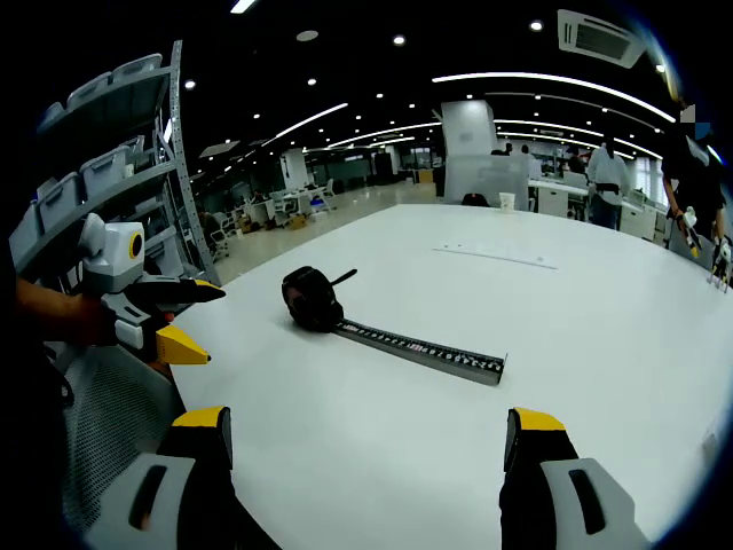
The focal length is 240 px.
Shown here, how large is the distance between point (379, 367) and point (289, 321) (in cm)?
18.7

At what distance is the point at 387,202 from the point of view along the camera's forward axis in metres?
4.374

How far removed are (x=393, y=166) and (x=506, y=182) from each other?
15.782 ft

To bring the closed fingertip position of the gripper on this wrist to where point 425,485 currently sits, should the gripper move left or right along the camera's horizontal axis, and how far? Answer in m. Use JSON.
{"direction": "right", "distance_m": 0.038}

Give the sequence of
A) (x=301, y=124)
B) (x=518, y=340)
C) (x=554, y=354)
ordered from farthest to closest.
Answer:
(x=301, y=124), (x=518, y=340), (x=554, y=354)

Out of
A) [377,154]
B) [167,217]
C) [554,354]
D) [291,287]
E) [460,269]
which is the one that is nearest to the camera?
[554,354]

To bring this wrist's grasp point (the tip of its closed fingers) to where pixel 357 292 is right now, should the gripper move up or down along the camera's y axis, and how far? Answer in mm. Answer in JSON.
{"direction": "up", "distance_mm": 62}

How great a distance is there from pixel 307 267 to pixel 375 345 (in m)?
0.144

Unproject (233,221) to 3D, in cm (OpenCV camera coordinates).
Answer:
(-319.8, -166.5, 485.1)

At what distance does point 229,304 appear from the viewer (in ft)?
1.571

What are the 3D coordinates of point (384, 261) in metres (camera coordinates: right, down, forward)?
(0.031, -0.068, 0.529)

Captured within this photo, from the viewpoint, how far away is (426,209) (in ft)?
3.251

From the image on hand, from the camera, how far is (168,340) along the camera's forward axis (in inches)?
4.81

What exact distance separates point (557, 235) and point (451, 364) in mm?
619

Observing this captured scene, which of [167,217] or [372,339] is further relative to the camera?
[167,217]

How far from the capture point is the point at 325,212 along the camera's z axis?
15.106 feet

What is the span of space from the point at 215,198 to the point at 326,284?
20.918 ft

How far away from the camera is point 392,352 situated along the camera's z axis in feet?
0.916

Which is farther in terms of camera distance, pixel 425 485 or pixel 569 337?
pixel 569 337

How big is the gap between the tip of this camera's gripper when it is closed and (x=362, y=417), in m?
0.101

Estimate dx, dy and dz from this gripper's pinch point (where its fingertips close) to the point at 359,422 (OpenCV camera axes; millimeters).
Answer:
(-14, 59, 78)

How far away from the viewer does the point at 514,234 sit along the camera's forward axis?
1.915ft

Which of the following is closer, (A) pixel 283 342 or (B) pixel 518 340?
(B) pixel 518 340

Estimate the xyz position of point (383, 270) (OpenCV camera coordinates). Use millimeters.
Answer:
(26, -44, 488)

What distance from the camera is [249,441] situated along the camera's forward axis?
0.189 m

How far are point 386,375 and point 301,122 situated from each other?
573.2 cm

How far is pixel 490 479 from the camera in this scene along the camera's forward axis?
12.9cm
